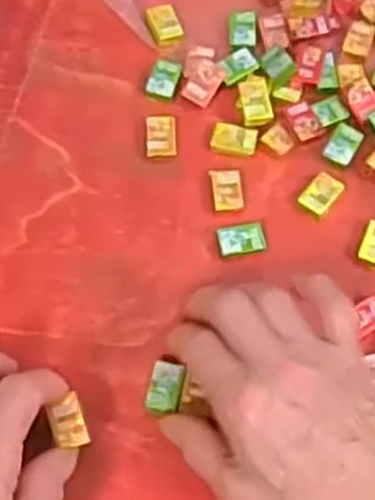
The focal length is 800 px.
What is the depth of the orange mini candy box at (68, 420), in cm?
38.9
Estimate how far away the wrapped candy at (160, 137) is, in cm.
47.4
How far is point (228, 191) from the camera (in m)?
0.460
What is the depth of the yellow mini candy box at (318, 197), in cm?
46.1
